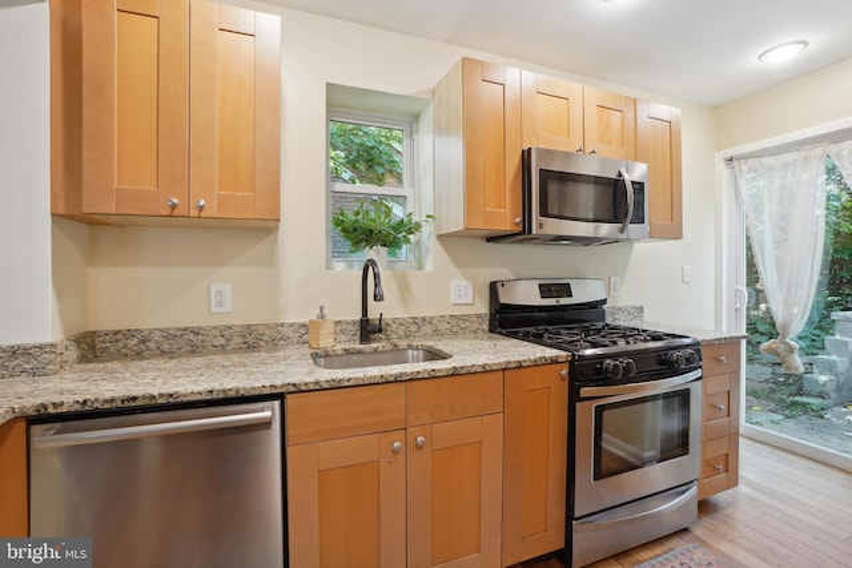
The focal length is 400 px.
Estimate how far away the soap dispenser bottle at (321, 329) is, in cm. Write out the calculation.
Endpoints: (321, 304), (321, 349)
Physical span ~ 19.6 cm
Span in pixels = 349 - 304 = 45 px
Distance = focal length * physical span / span in pixels = 400 * 19.6 / 45 = 174.2 cm
